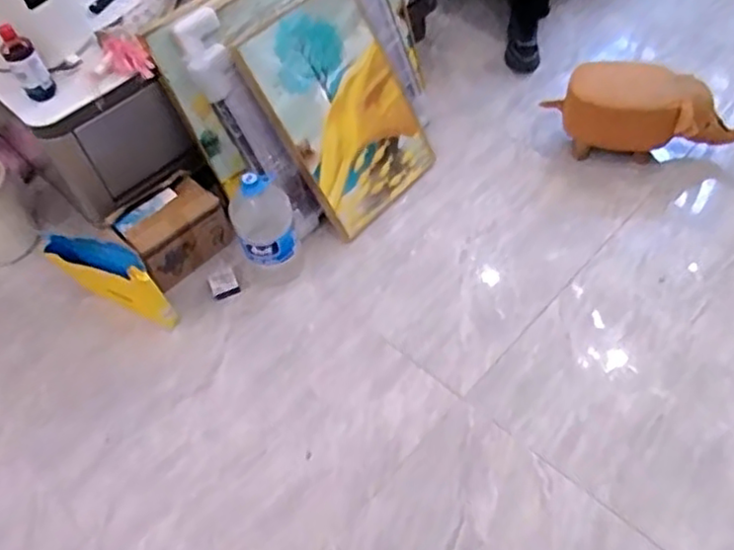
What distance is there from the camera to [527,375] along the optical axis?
162.3 centimetres

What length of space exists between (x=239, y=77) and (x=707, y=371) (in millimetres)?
1345

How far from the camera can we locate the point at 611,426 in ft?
4.960

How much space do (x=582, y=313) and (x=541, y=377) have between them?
0.221 metres

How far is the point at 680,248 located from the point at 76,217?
1.789 metres

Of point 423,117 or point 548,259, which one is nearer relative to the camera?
point 548,259

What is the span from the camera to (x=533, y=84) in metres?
2.227

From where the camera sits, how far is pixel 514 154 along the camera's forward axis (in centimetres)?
206.8

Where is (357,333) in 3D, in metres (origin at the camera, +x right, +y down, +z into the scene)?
(-0.024, 0.151, 1.728)

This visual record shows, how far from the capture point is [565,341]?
5.477ft

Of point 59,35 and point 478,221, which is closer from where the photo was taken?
point 59,35

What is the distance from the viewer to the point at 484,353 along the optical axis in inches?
65.76

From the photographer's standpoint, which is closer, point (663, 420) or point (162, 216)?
point (663, 420)

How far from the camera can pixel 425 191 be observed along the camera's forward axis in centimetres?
200.1

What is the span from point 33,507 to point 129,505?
0.229m

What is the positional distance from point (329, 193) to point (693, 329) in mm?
1013

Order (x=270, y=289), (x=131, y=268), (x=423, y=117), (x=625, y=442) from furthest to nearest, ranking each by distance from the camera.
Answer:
(x=423, y=117)
(x=270, y=289)
(x=131, y=268)
(x=625, y=442)

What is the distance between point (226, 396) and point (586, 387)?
871 mm

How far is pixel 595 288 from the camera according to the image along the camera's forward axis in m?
1.755

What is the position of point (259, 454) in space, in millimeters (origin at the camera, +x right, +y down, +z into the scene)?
(-244, 410, 1526)

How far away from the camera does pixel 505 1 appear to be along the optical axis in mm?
2437

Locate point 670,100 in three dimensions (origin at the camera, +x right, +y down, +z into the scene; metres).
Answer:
(0.835, -0.480, 1.821)

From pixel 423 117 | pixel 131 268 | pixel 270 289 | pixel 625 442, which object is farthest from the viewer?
pixel 423 117
